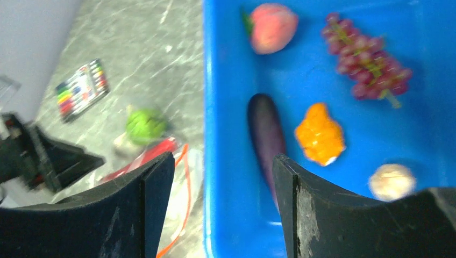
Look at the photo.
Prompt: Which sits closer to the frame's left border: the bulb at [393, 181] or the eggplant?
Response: the eggplant

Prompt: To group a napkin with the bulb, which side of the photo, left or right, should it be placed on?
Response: right

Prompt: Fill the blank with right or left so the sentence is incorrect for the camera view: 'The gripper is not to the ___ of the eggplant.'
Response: left

